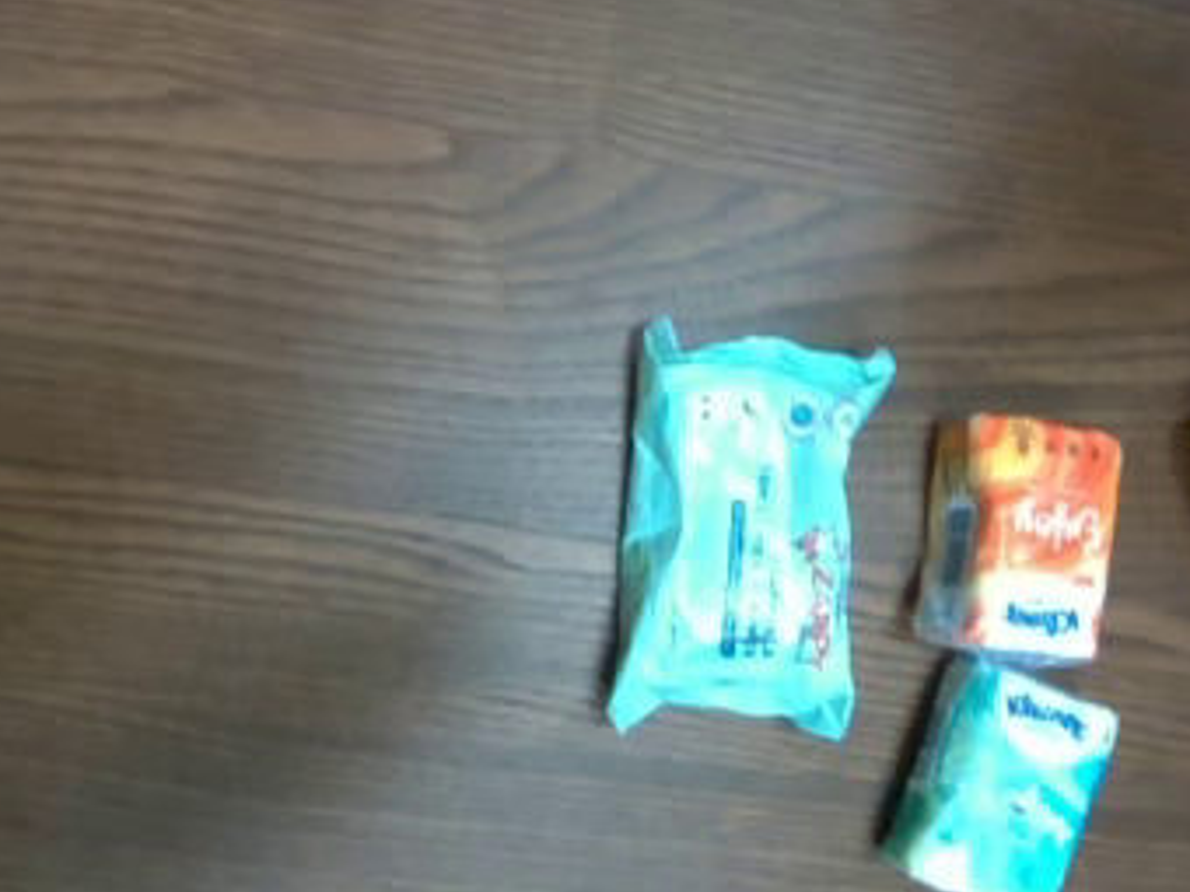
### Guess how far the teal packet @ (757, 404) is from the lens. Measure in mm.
approx. 353 millimeters

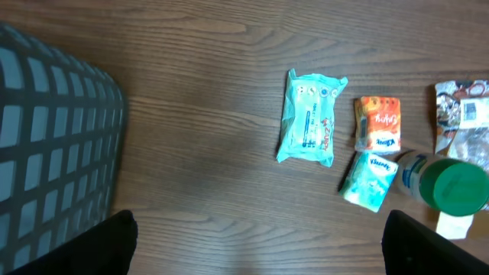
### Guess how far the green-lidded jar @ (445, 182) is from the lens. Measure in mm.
approx. 284 millimeters

